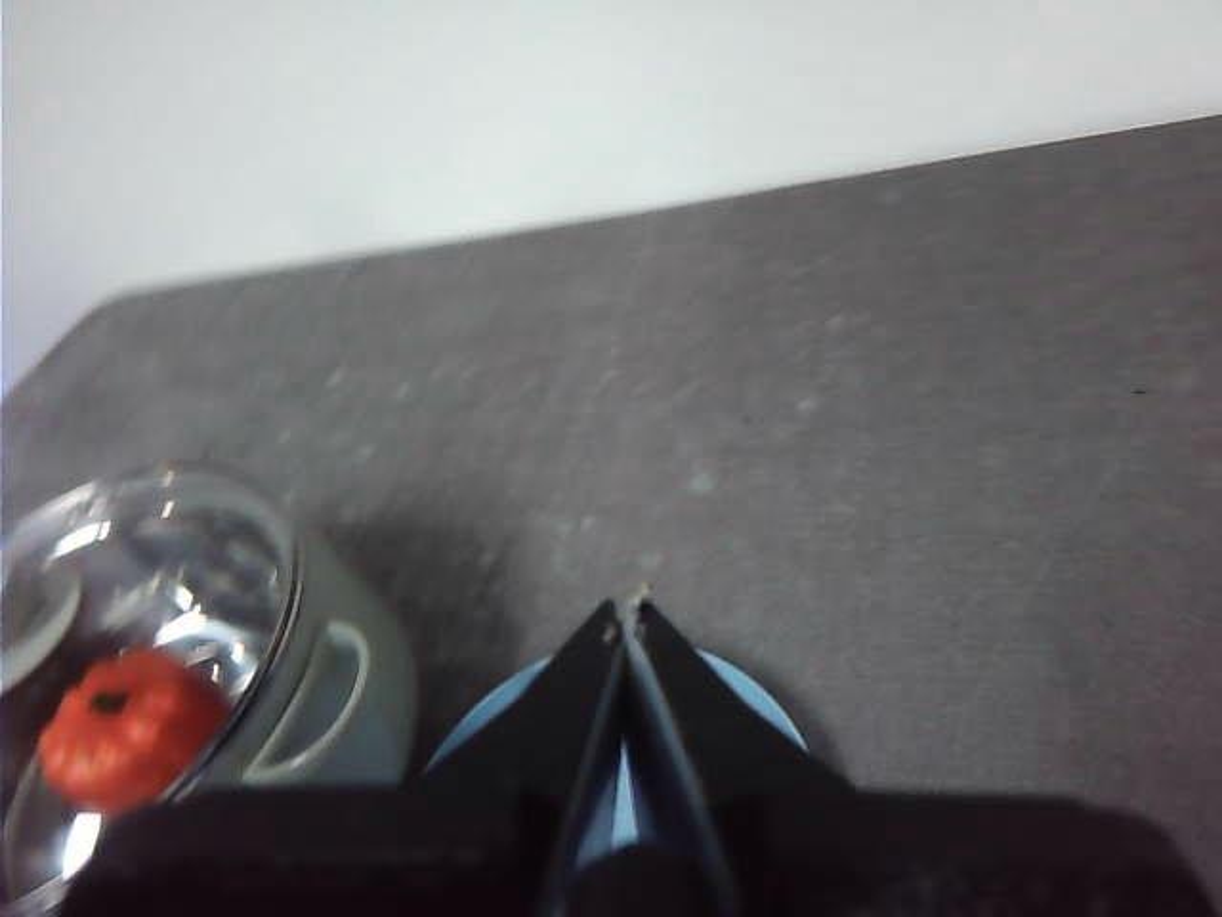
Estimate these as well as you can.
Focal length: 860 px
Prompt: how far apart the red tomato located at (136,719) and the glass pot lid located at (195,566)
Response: 4.0 in

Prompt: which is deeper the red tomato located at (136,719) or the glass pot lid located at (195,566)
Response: The glass pot lid

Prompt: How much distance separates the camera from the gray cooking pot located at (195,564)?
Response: 18.5 in

